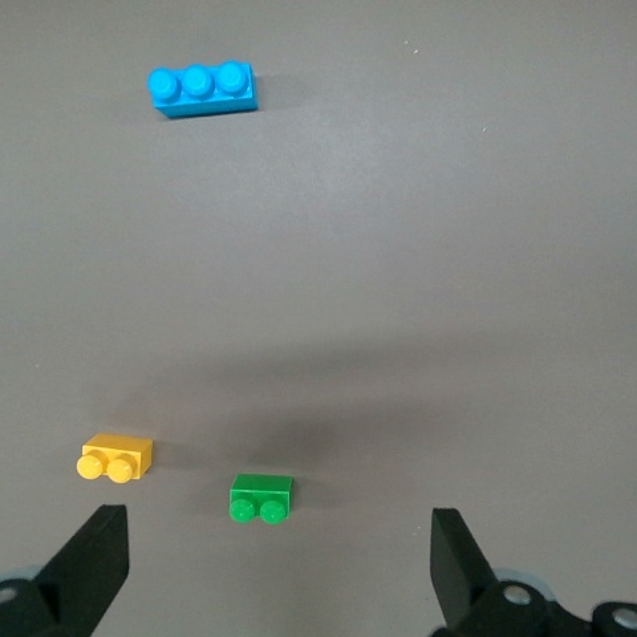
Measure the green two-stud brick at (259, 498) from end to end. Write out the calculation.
Actual size ≈ 6.3 cm
Opposite edges: (230, 497), (289, 500)
Size in the image = √((289 − 230)² + (500 − 497)²) = 59 px
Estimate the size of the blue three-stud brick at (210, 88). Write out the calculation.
Actual size ≈ 9.4 cm
Opposite edges: (151, 94), (254, 84)
Size in the image = √((254 − 151)² + (94 − 84)²) = 103 px
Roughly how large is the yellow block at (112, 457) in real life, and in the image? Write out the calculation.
Actual size ≈ 7.0 cm
Opposite edges: (82, 454), (151, 462)
Size in the image = √((151 − 82)² + (462 − 454)²) = 69 px
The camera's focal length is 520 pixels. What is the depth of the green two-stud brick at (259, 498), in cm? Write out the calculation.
Depth = focal length × actual size / size in the image = 520 × 6.3 / 59 = 55.5 cm
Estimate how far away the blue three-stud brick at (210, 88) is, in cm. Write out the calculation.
Depth = focal length × actual size / size in the image = 520 × 9.4 / 103 = 47.5 cm
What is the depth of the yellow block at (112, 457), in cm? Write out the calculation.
Depth = focal length × actual size / size in the image = 520 × 7.0 / 69 = 52.8 cm
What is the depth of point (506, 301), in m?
0.539
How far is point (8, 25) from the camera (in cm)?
50.6
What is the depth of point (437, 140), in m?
0.514
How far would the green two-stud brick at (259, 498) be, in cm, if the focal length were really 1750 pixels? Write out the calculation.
Depth = focal length × actual size / size in the image = 1750 × 6.3 / 59 = 186.9 cm
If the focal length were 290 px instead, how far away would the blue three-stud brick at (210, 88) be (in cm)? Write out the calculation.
Depth = focal length × actual size / size in the image = 290 × 9.4 / 103 = 26.5 cm
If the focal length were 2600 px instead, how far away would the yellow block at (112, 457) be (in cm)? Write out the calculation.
Depth = focal length × actual size / size in the image = 2600 × 7.0 / 69 = 263.8 cm
